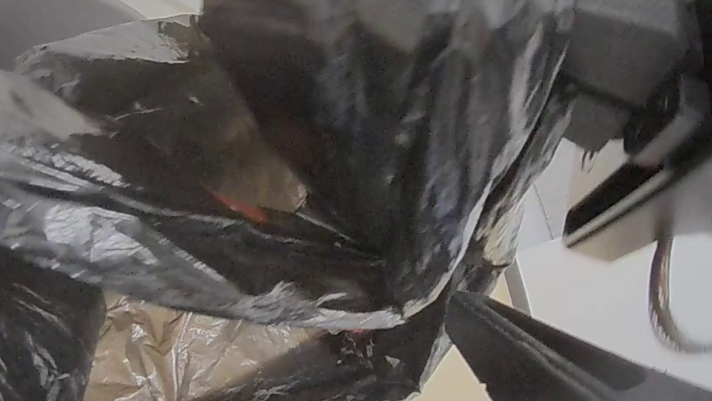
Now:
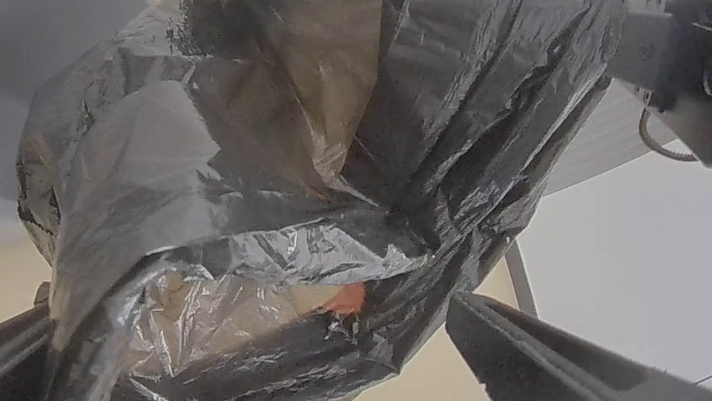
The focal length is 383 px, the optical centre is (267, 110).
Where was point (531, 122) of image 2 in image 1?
moved
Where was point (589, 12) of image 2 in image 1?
moved
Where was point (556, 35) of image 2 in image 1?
moved
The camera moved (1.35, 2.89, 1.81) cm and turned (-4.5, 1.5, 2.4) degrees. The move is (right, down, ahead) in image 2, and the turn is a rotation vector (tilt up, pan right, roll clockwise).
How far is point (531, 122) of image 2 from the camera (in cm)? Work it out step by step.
Same point in image 1: it moved, so can't triangulate
Estimated depth ≈ 11.9 cm
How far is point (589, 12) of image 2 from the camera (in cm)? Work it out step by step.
Same point in image 1: it moved, so can't triangulate
Estimated depth ≈ 10.7 cm
